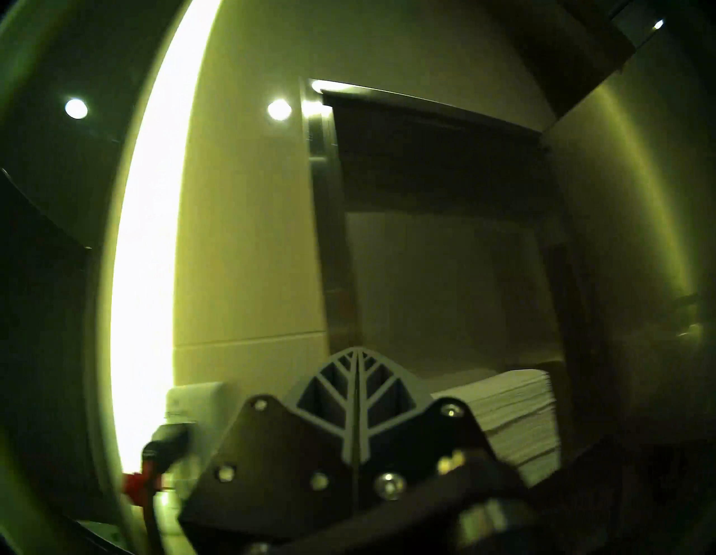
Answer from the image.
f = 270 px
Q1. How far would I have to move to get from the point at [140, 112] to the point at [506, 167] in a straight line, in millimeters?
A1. Approximately 537 millimeters.

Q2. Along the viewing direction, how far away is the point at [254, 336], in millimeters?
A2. Approximately 219 millimeters.

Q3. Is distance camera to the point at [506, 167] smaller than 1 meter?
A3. yes

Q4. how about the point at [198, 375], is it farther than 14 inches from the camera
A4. no

